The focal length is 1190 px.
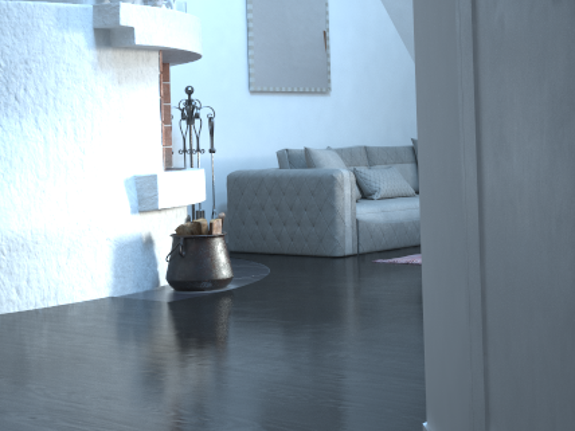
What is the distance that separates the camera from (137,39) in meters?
6.53

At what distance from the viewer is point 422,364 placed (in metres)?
4.25

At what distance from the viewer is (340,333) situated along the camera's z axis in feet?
16.4

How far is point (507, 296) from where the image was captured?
81.4 inches

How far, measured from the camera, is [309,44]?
987 cm

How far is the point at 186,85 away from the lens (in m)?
8.90

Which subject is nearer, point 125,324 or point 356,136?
point 125,324

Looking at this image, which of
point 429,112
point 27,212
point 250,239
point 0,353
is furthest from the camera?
point 250,239

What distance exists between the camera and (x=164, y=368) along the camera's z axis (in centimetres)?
435

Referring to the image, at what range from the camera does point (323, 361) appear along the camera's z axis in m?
4.37

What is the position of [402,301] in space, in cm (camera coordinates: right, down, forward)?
(57, 42, 591)

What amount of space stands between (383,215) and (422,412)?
521 centimetres

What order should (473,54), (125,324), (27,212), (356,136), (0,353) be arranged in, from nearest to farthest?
(473,54) → (0,353) → (125,324) → (27,212) → (356,136)

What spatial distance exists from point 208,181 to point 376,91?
222cm

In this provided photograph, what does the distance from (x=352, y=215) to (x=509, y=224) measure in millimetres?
6314

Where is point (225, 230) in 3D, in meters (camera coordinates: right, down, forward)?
(-0.48, 0.11, 9.23)

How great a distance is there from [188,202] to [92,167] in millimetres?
776

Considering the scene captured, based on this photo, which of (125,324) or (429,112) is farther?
(125,324)

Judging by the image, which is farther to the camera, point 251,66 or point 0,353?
point 251,66

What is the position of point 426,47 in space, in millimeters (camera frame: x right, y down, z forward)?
(342, -412, 2900)

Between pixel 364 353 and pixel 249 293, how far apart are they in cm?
200

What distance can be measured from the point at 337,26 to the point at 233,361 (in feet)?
20.3

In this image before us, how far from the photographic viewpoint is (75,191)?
6.35m
